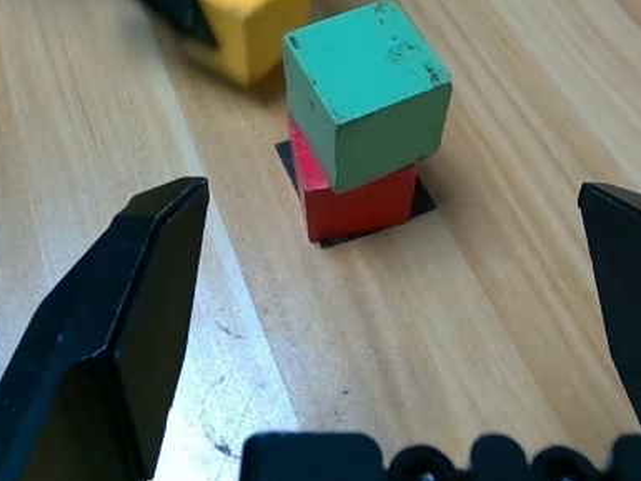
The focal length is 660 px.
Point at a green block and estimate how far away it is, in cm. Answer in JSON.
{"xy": [368, 84], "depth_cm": 19.5}
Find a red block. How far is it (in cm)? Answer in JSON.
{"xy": [378, 205], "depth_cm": 24.1}
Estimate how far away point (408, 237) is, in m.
0.254
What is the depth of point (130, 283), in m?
0.088
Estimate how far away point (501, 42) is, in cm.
31.0
